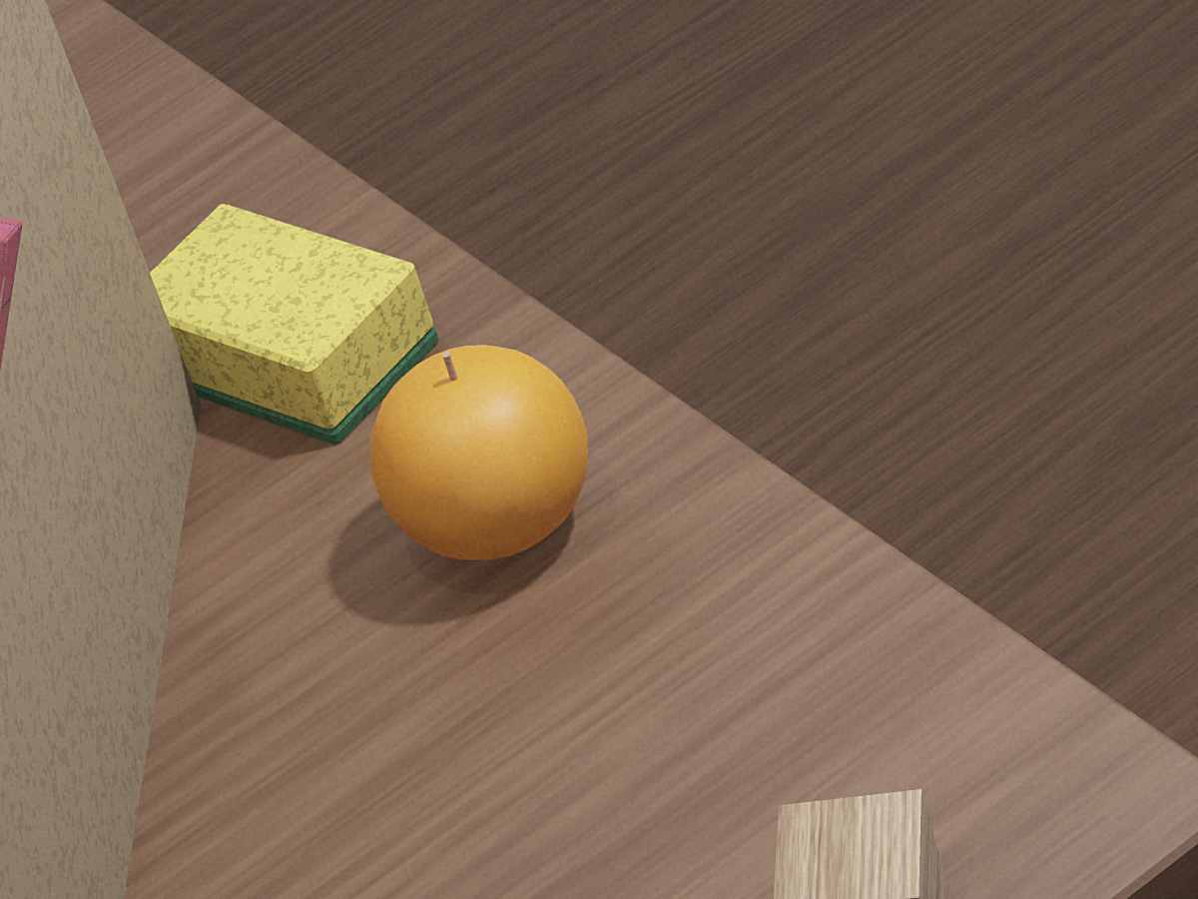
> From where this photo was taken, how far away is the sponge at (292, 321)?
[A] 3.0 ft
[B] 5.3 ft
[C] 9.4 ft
[B] 5.3 ft
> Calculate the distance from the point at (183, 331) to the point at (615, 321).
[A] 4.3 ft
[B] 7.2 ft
[A] 4.3 ft
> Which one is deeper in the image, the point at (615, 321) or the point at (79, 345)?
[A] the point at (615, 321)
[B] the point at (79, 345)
[A] the point at (615, 321)
